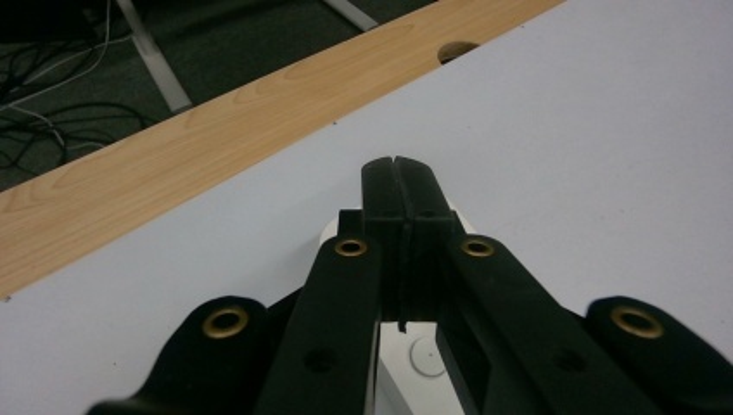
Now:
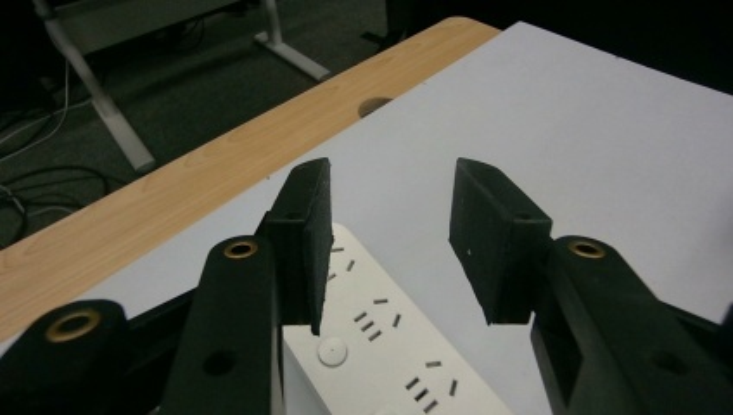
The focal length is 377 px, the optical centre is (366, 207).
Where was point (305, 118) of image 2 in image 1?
[374, 58]
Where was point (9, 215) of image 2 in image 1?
[50, 146]
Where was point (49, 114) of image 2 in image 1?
[90, 48]
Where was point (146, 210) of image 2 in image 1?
[188, 149]
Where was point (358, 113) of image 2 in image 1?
[438, 58]
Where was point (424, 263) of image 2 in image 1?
[528, 247]
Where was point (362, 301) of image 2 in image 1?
hidden
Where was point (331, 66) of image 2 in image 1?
[379, 18]
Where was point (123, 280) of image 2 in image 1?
[161, 230]
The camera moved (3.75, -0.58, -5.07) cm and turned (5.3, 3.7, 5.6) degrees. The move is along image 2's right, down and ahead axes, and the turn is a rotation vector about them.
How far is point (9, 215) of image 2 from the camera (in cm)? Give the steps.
In image 1: (50, 146)
Lens distortion: small
With the camera's turn undone = (50, 146) rotated by (-5.3, -3.7, -5.6) degrees = (6, 213)
Disparity in x = 6 - 9 = -3 px, too small to triangulate
Estimated depth ≈ 107.0 cm
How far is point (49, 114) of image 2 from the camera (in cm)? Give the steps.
In image 1: (90, 48)
Lens distortion: small
With the camera's turn undone = (90, 48) rotated by (-5.3, -3.7, -5.6) degrees = (47, 110)
Disparity in y = 110 - 114 = -4 px, too small to triangulate
Estimated depth ≈ 135.1 cm
